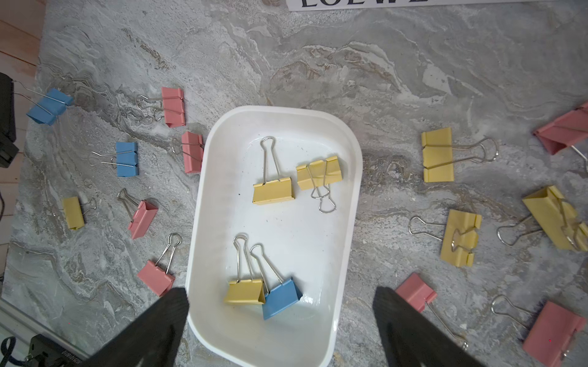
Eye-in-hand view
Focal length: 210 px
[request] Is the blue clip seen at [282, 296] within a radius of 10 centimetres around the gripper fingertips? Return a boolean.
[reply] False
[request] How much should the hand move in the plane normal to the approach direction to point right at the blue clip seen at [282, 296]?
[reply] 0.1 centimetres left; 14.1 centimetres down
